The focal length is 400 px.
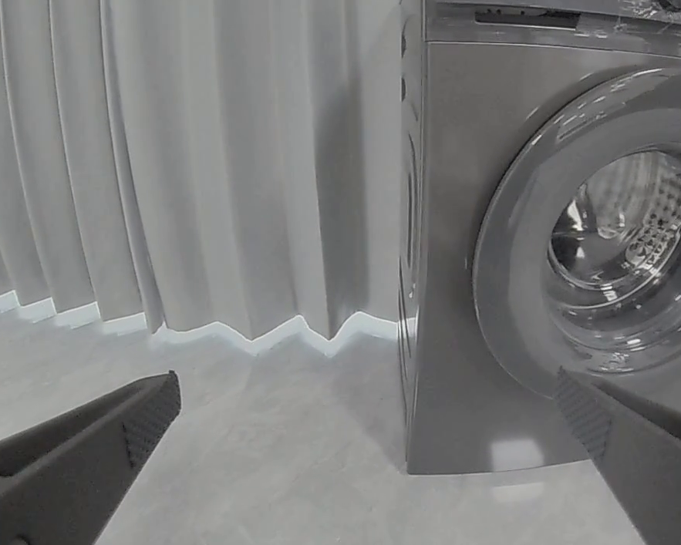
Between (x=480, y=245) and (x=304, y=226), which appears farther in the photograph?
(x=304, y=226)

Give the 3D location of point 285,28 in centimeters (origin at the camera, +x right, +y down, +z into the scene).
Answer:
(-11.5, -47.7, 69.5)

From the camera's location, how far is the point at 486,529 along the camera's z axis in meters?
0.610

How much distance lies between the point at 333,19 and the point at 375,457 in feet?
2.869

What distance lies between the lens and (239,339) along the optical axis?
1.090m

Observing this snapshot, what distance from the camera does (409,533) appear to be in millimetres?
623

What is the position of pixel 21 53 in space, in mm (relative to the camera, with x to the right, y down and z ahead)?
(-831, -505, 757)

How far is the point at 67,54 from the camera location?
74.8 centimetres

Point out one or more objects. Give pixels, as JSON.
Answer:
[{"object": "machine", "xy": [574, 202]}]

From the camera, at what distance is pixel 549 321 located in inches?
20.10

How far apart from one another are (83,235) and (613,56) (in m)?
1.186

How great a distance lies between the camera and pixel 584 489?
0.634m

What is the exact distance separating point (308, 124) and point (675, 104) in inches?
25.18

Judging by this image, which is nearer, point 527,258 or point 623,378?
point 527,258

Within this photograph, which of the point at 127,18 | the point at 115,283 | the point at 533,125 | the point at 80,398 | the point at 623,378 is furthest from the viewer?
the point at 115,283

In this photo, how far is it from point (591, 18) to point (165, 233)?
95.7 cm

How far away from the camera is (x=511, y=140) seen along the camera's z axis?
0.404m

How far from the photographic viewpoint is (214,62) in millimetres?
715
